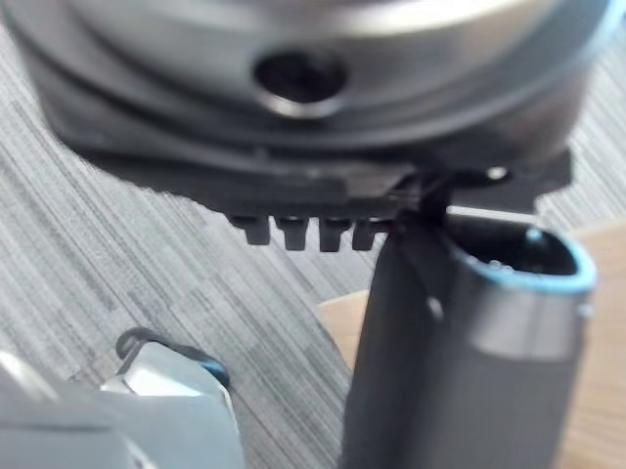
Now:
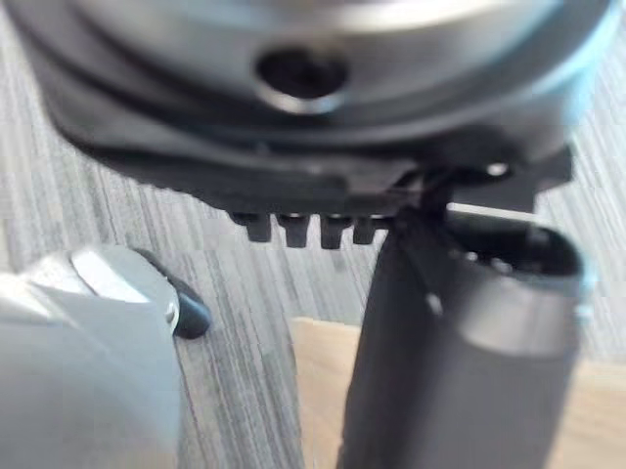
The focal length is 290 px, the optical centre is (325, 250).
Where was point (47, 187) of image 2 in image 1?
[34, 280]
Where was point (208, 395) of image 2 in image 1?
[270, 405]
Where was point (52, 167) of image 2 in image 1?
[30, 260]
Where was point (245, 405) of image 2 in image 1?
[307, 400]
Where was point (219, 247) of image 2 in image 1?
[222, 270]
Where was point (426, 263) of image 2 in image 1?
on the gripper
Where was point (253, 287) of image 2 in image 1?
[269, 294]
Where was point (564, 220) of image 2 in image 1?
hidden
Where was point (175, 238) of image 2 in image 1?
[178, 279]
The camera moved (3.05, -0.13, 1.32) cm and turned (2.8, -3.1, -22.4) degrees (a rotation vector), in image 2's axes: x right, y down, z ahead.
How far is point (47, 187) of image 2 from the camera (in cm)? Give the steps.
Same point in image 1: (34, 280)
Lens distortion: small
With the camera's turn undone = (34, 280) rotated by (-2.8, 3.1, 22.4) degrees = (72, 188)
Parallax in x = 72 - 47 = 25 px
Pixels from centre = 72 - 325 = -253 px
Depth = (focal length · move right - pixels from centre · move ahead) / parallax = (290 · 3.05 - (-253) · 1.32) / 25 = (884.5 - (-333.96)) / 25 = 1218.46 / 25 = 48.7 cm
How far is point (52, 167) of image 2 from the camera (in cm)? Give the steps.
Same point in image 1: (30, 260)
Lens distortion: small
With the camera's turn undone = (30, 260) rotated by (-2.8, 3.1, 22.4) degrees = (76, 169)
Parallax in x = 76 - 52 = 24 px
Pixels from centre = 76 - 325 = -249 px
Depth = (focal length · move right - pixels from centre · move ahead) / parallax = (290 · 3.05 - (-249) · 1.32) / 24 = (884.5 - (-328.68)) / 24 = 1213.18 / 24 = 50.5 cm
